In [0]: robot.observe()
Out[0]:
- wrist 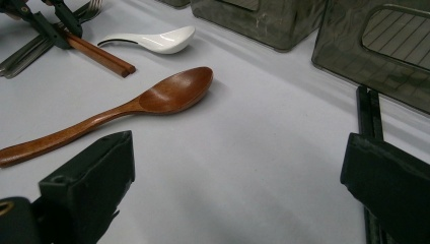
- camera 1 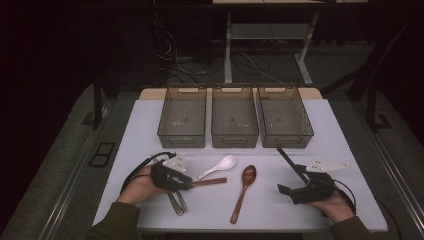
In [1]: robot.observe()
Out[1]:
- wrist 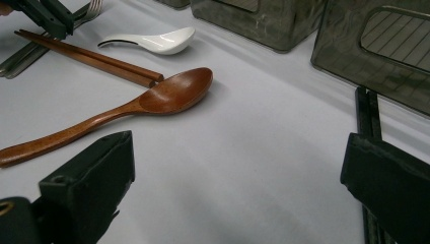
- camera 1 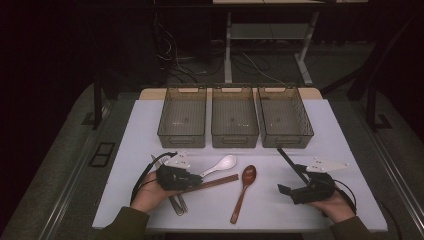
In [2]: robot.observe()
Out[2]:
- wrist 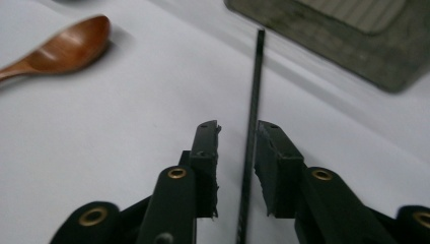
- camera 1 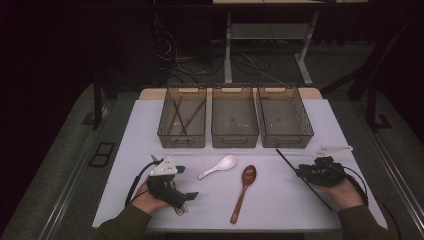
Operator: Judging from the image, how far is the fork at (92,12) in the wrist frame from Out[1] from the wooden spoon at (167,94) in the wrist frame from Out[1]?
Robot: 0.26m.
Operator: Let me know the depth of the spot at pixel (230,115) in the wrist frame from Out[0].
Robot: 0.18m.
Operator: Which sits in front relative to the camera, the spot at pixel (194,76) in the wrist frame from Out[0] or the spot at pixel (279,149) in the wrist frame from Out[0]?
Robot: The spot at pixel (279,149) in the wrist frame from Out[0].
